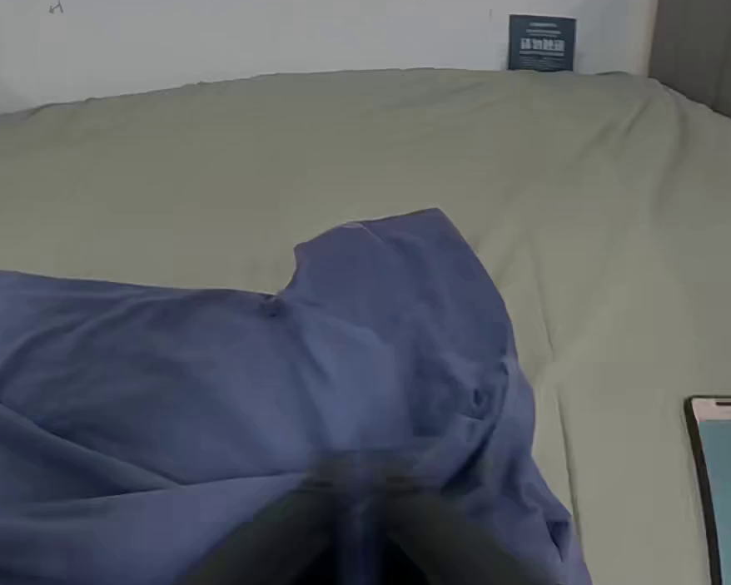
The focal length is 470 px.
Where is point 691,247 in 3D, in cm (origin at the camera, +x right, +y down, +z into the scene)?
(36.1, -4.3, 44.3)

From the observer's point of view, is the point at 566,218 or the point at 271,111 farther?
the point at 271,111

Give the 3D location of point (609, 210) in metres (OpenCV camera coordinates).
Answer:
(0.287, -0.092, 0.502)

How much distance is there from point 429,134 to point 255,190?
28.0 centimetres

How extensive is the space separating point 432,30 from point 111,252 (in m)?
0.92

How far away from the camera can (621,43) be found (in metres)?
1.00

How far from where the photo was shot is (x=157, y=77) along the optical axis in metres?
1.11

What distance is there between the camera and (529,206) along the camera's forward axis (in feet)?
1.70

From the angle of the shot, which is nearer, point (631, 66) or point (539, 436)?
point (539, 436)

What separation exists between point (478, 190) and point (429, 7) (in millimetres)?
716

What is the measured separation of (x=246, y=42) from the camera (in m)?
1.05

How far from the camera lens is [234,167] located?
634 mm

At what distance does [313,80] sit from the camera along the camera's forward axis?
96.0 centimetres

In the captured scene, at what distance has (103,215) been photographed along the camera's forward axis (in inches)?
21.85

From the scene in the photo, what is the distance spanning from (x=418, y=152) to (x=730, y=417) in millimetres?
499

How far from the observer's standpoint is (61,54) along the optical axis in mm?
1048

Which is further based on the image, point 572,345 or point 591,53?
point 591,53

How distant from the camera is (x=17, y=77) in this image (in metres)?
1.09

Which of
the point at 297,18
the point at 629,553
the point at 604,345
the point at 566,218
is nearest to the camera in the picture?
the point at 629,553

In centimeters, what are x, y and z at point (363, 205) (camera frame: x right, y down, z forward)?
(-0.2, -10.1, 53.9)

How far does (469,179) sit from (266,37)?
78.1 cm

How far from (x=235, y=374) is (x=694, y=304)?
418 mm

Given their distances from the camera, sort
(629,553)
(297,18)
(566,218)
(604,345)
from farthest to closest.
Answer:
(297,18)
(566,218)
(604,345)
(629,553)
